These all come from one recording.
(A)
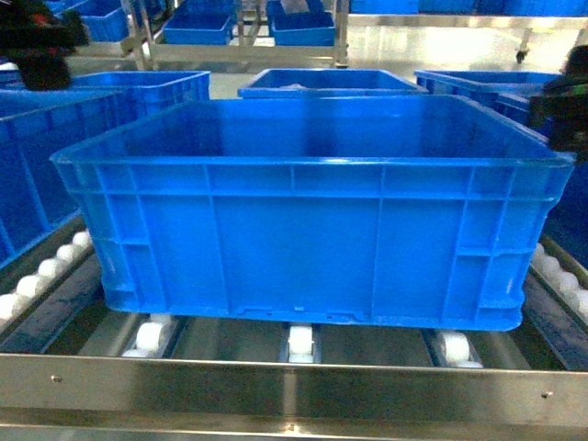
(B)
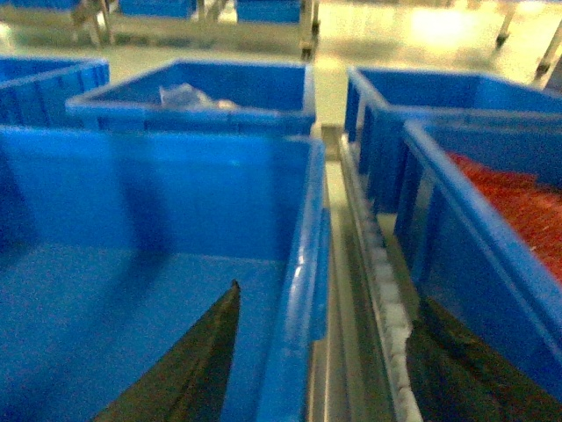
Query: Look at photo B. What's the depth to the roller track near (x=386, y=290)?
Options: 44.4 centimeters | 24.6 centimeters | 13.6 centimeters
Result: 44.4 centimeters
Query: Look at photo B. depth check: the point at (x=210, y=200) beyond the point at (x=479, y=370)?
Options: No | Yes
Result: Yes
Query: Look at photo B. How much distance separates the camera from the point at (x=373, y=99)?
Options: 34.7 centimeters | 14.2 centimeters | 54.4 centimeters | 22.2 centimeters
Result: 54.4 centimeters
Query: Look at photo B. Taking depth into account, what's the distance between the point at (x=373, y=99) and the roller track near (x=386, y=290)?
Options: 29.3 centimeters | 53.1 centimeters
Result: 29.3 centimeters
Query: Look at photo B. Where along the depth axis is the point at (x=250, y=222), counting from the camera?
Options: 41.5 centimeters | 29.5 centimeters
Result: 41.5 centimeters
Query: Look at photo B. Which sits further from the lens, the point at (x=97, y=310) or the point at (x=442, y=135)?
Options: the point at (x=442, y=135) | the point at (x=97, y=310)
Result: the point at (x=442, y=135)
